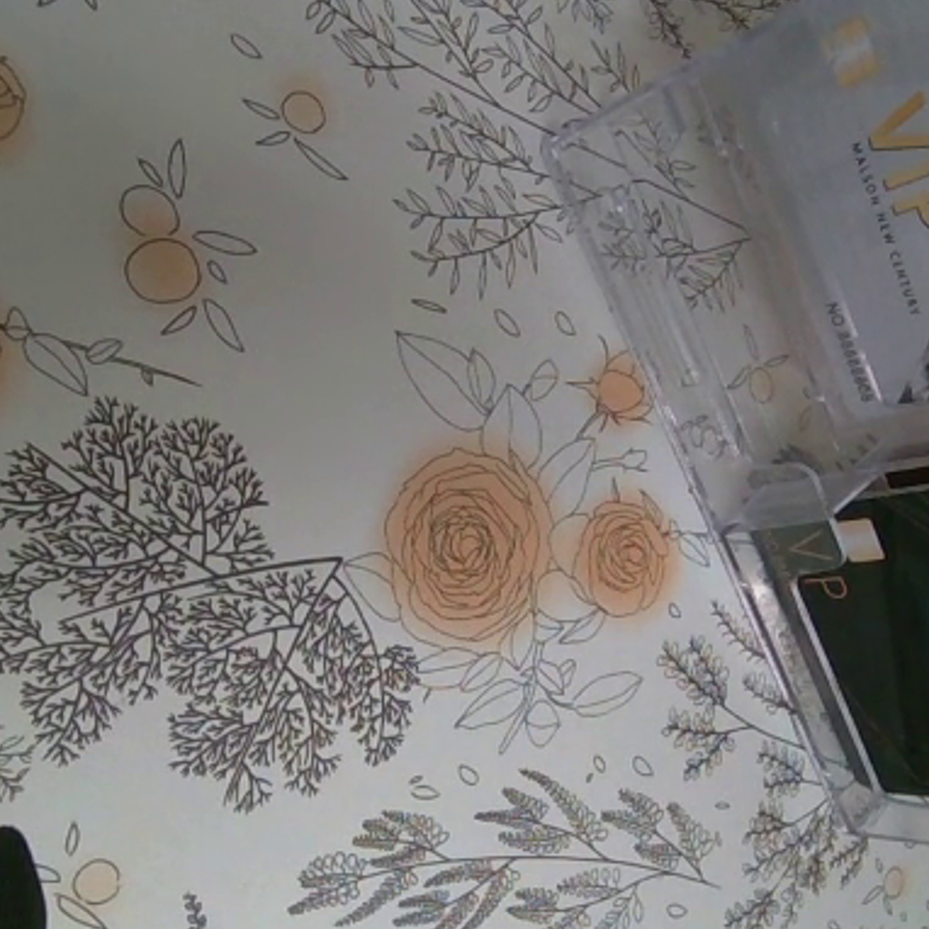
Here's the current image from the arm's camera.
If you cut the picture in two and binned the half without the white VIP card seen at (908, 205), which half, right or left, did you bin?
left
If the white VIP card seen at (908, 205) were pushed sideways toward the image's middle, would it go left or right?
left
